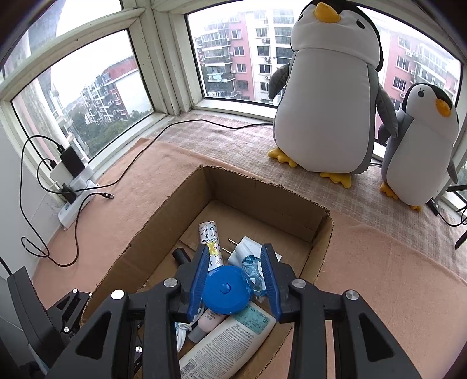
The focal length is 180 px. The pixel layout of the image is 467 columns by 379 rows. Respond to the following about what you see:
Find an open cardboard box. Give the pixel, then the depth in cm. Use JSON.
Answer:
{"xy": [164, 221], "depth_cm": 19.7}

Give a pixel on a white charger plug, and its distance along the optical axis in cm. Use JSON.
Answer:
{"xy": [255, 246], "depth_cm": 18.1}

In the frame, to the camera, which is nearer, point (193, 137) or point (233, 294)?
point (233, 294)

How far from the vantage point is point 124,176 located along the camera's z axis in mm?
337

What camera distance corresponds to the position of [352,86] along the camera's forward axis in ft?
0.508

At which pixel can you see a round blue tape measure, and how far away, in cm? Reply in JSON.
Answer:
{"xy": [226, 293], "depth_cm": 15.0}

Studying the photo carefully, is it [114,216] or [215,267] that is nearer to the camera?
[215,267]

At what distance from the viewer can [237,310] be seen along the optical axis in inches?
5.58

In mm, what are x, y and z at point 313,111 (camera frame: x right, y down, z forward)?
(108, -125, 207)

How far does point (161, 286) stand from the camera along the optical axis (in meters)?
0.072

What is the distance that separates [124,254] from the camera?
0.524ft

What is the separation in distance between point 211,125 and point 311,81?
278mm

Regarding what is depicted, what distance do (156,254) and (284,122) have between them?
0.858 ft

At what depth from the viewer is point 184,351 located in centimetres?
13.9

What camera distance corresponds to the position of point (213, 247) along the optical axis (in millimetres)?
200

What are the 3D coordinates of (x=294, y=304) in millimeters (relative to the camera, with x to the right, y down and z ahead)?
(25, 43, 65)

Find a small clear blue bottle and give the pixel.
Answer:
(251,271)

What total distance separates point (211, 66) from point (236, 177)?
38.7 centimetres

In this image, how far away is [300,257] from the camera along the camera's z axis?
0.630ft

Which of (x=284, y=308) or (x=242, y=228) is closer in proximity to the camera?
(x=284, y=308)

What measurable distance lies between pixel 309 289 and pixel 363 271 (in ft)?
0.558
